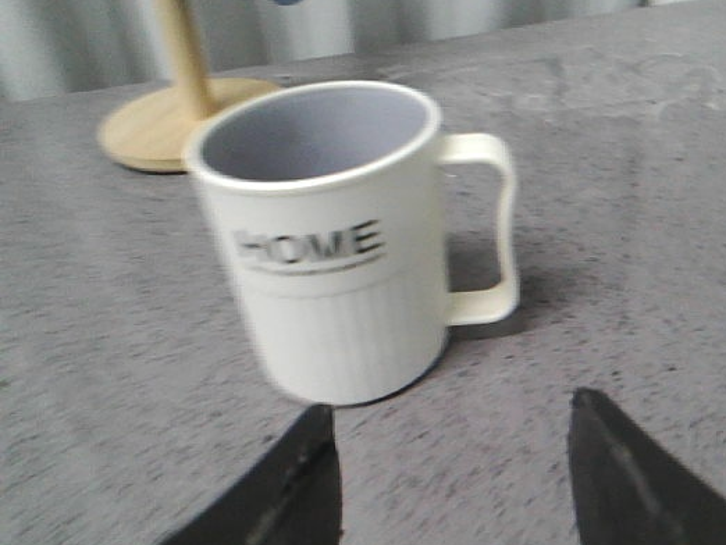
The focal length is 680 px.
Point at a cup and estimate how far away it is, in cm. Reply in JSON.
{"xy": [363, 241], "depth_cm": 21.9}
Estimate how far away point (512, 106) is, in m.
0.480
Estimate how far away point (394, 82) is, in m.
0.536
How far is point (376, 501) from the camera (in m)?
0.227
